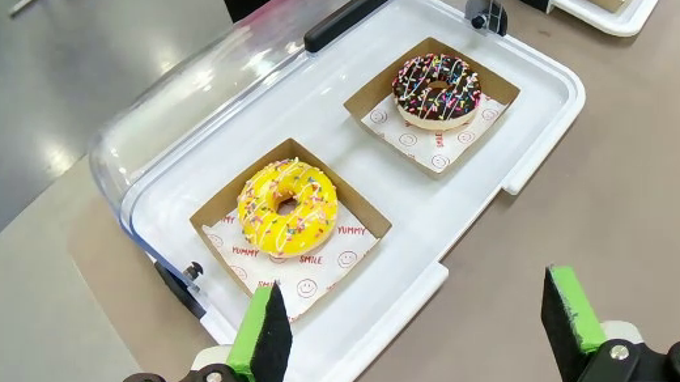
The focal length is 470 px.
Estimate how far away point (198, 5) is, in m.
2.060
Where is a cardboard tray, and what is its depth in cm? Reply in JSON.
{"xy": [220, 206], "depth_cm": 43.2}
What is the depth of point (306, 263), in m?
0.415
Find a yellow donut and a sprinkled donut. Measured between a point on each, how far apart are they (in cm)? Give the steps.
Yellow donut: at (292, 233), depth ≈ 40.1 cm
Sprinkled donut: at (434, 88), depth ≈ 48.6 cm
Gap across the image ≈ 18.8 cm
Depth gap = 48.6 - 40.1 = 8.5 cm
Straight-line distance = √(gap across the image² + depth gap²) = √(18.8² + 8.5²) = 20.6 cm
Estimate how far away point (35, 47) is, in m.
1.951
